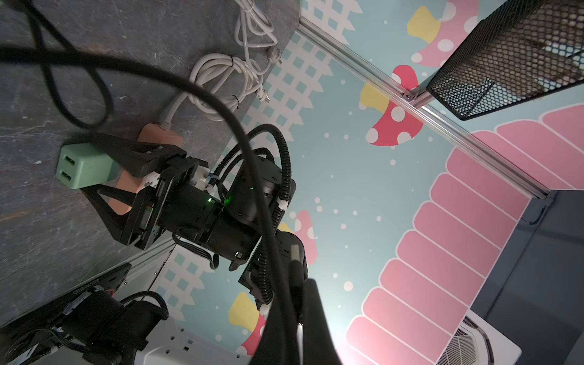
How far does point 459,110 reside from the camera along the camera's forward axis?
339mm

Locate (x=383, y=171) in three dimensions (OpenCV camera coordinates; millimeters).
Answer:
(293, -19, 677)

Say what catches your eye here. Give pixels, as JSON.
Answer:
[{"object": "black cable", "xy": [95, 60]}]

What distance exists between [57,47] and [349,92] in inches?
26.09

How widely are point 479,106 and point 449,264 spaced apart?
0.570 m

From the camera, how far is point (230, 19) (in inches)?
12.76

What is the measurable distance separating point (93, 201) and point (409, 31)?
2.174 ft

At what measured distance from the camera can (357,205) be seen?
672mm

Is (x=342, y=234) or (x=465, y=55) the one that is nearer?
(x=465, y=55)

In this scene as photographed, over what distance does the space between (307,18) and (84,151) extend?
0.666 metres

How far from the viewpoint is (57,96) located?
0.178 metres

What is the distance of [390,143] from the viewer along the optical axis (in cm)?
68.0

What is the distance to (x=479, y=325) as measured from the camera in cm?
155.0

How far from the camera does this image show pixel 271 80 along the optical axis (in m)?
0.679

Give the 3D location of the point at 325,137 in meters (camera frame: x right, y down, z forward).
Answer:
(0.102, -0.123, 0.677)

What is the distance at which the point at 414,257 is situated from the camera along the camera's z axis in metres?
0.669

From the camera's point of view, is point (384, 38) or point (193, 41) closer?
point (193, 41)

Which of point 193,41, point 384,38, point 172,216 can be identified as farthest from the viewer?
point 384,38
